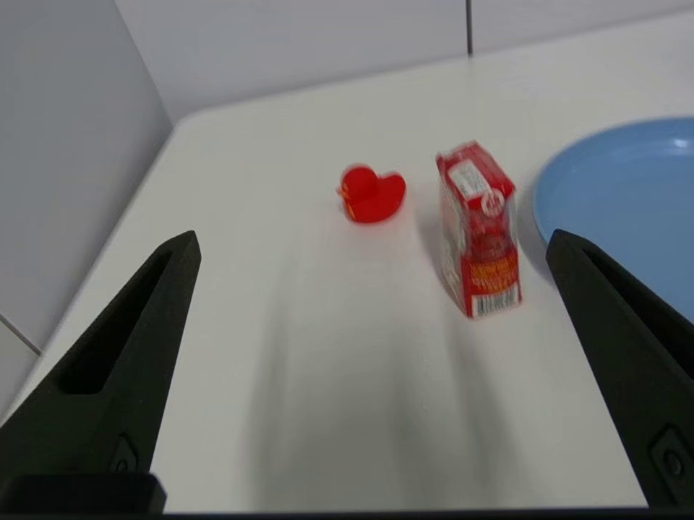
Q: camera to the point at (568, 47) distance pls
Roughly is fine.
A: 53 cm.
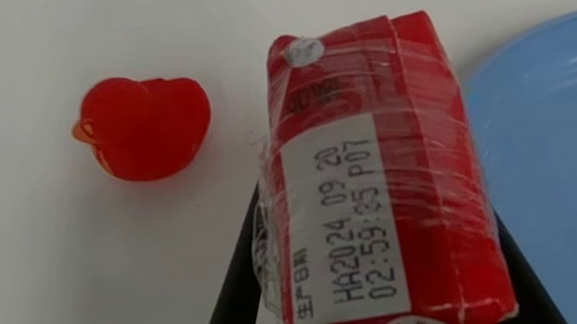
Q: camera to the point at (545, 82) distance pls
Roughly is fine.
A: 26 cm.
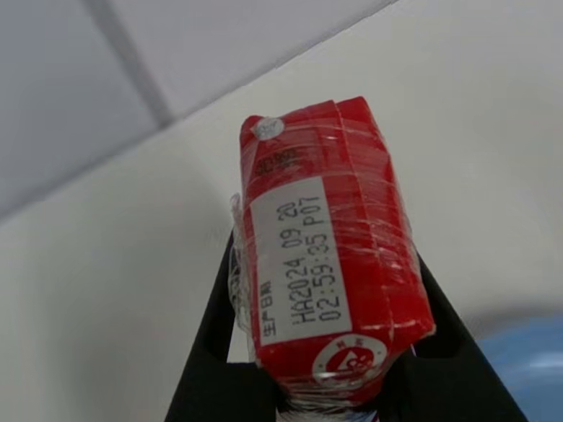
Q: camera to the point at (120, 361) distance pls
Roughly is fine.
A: 29 cm.
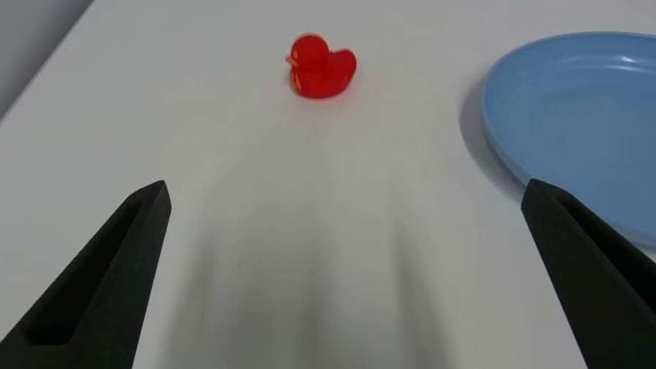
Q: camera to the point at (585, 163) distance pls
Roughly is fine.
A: 30 cm.
